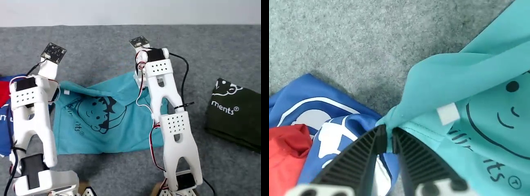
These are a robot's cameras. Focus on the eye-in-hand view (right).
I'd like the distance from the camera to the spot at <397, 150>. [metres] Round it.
0.12 metres
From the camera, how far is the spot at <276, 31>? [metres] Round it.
0.25 metres
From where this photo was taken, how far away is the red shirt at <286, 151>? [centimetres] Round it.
15 centimetres
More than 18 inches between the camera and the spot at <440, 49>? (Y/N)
N
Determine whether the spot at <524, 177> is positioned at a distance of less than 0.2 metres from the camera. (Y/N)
Y
